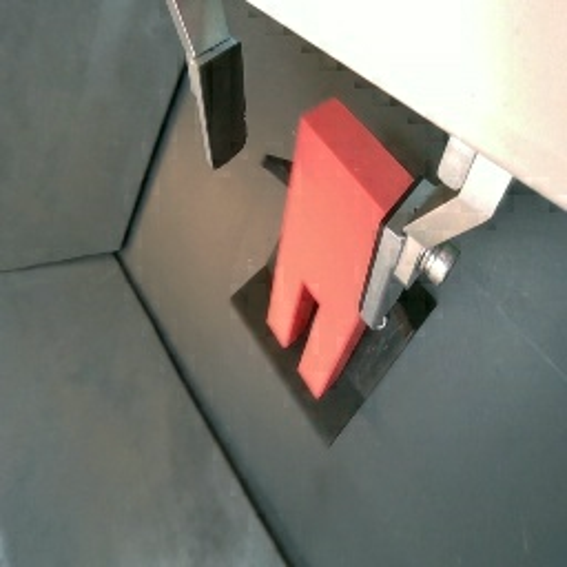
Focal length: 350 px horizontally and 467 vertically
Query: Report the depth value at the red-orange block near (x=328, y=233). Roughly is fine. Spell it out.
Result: eighteen centimetres
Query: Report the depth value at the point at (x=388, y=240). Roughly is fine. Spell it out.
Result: eleven centimetres
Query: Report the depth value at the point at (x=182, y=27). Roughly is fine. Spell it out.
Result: thirteen centimetres
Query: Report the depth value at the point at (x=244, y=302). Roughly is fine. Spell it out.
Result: twenty-nine centimetres
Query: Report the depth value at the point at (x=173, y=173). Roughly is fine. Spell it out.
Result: thirty-seven centimetres
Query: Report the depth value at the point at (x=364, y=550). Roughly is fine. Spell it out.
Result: twenty-eight centimetres
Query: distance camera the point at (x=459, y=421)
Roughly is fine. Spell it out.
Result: twenty-four centimetres
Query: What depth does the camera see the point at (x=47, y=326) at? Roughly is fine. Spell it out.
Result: forty centimetres
